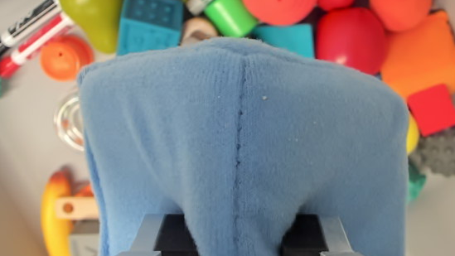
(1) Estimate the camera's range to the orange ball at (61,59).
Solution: 45.5 centimetres
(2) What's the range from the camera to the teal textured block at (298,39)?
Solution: 43.4 centimetres
